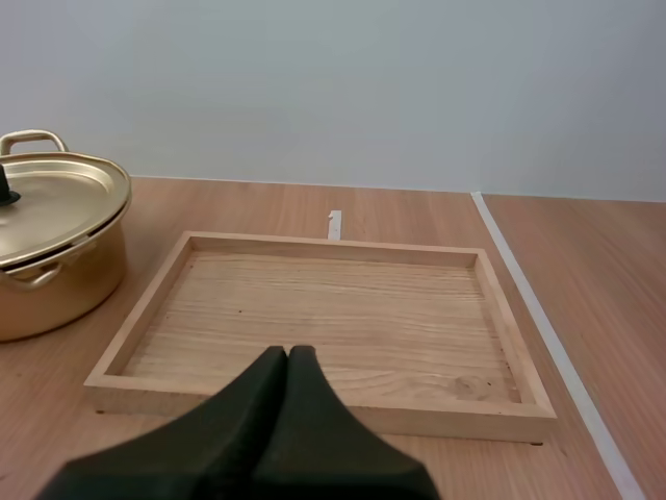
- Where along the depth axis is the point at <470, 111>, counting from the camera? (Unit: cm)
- about 42.3 cm
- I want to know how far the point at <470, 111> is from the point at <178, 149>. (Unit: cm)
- about 32.7 cm
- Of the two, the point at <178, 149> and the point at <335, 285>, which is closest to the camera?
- the point at <335, 285>
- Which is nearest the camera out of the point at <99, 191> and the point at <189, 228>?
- the point at <99, 191>
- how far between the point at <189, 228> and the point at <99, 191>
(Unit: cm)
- about 10.0 cm
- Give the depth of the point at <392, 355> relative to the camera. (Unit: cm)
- about 26.6 cm
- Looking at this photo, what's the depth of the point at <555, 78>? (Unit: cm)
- about 40.0 cm
